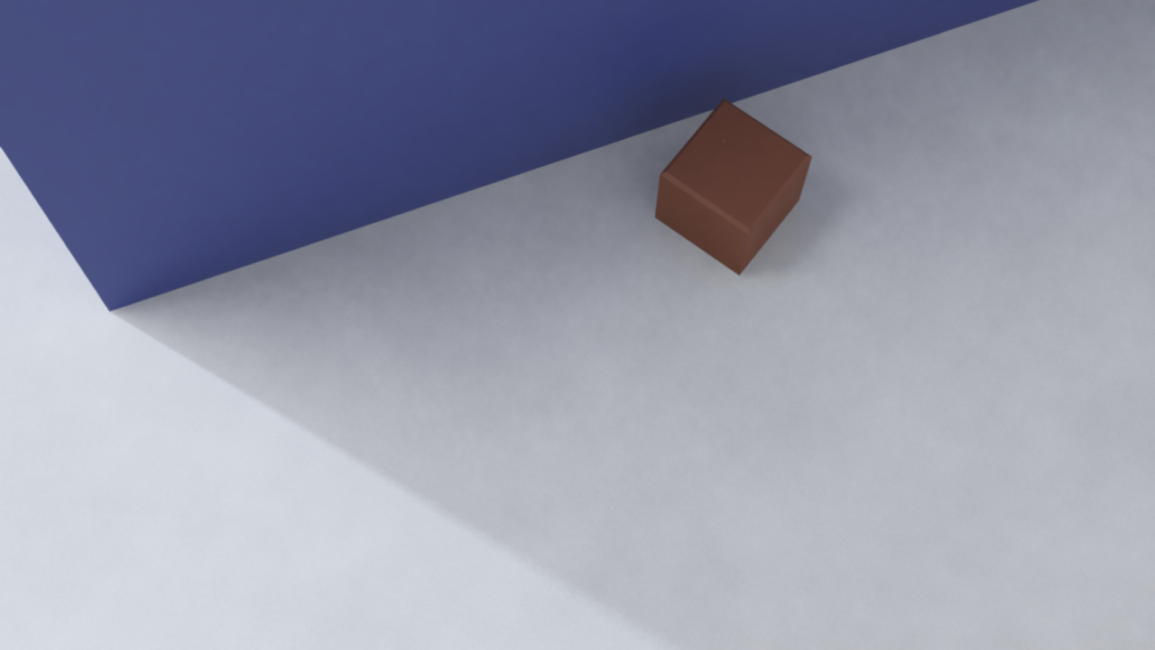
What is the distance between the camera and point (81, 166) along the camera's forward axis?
1.454ft

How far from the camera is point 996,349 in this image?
0.52 meters

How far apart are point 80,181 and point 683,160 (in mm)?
173

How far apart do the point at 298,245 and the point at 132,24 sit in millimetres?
142

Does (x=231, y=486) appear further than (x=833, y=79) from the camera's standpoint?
No

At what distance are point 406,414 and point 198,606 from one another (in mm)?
82

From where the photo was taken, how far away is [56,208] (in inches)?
18.01

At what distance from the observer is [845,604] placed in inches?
19.37

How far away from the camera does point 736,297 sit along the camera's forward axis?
0.53m

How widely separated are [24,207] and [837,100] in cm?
26.2

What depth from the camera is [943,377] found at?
1.699ft

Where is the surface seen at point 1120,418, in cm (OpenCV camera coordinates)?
(16.4, 2.8, 51.3)

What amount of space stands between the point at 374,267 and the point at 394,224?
0.053ft

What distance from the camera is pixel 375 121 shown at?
478mm

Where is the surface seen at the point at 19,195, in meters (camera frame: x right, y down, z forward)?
(-0.177, -0.041, 0.537)

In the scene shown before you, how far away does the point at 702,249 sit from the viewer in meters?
0.53

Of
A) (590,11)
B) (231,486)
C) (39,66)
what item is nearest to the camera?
(39,66)

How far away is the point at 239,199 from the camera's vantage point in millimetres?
490

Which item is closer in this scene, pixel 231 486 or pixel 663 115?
pixel 231 486

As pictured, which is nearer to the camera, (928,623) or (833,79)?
(928,623)

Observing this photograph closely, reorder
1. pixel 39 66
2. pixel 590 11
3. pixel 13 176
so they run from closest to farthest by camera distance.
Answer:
pixel 39 66 → pixel 590 11 → pixel 13 176

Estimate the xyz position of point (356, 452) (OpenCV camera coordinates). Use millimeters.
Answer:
(-66, 38, 507)

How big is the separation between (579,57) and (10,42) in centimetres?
16.5
